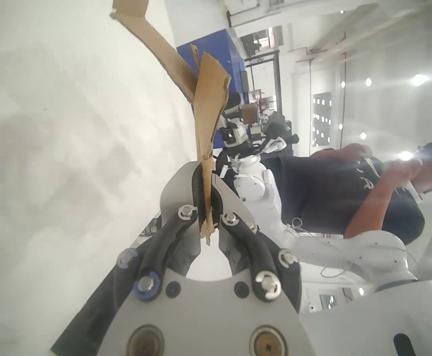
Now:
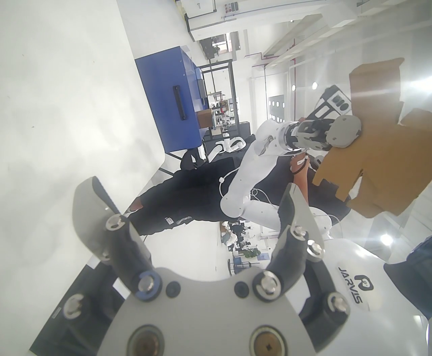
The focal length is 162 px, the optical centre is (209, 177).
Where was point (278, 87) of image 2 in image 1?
[325, 83]
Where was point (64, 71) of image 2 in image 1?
[93, 45]
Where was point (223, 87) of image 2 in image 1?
[262, 85]
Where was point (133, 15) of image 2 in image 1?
[176, 12]
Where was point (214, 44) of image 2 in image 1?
[255, 41]
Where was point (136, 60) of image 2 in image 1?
[178, 48]
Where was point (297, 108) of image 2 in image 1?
[346, 106]
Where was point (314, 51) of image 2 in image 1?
[368, 44]
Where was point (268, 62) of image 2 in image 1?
[315, 56]
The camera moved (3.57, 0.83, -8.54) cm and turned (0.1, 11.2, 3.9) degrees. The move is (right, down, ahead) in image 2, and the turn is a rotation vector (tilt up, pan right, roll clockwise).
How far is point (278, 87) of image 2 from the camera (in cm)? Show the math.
In image 1: (325, 83)
Lens distortion: too large to triangulate
Depth by eye: about 670.6 cm
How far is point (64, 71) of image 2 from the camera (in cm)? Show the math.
In image 1: (93, 45)
Lens distortion: too large to triangulate
Depth by eye: about 27.8 cm
